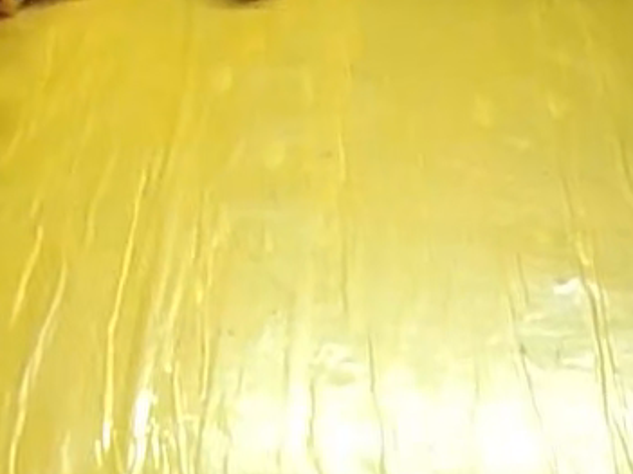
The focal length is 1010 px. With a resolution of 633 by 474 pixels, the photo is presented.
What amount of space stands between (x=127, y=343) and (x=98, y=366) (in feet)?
0.05

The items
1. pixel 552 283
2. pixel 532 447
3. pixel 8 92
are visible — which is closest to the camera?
pixel 532 447

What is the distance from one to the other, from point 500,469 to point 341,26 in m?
0.25

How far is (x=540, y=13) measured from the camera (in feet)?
1.71

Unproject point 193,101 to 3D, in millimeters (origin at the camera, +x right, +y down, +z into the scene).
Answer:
(-60, -66, 495)

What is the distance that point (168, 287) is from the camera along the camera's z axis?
43.4cm

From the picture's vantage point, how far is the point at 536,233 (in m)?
0.45

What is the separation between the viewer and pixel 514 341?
41.9cm

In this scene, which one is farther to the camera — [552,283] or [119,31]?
[119,31]

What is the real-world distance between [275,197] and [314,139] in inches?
1.54

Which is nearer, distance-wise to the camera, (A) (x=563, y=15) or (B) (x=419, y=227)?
(B) (x=419, y=227)

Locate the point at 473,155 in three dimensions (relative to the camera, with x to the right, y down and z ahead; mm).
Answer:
(74, -38, 475)

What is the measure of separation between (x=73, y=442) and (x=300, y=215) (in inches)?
5.41

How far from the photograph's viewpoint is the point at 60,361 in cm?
41.3

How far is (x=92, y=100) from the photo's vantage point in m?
0.49

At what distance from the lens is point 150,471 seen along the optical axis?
15.29 inches

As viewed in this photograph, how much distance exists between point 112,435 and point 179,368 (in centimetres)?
3.7

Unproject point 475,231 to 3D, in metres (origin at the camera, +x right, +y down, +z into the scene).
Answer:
(0.071, -0.003, 0.451)

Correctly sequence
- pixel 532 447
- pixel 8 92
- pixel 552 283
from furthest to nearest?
1. pixel 8 92
2. pixel 552 283
3. pixel 532 447

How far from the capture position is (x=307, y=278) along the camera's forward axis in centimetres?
43.7

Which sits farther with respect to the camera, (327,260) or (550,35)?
(550,35)

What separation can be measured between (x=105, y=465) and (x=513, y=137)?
236 mm

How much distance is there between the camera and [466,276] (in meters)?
0.44
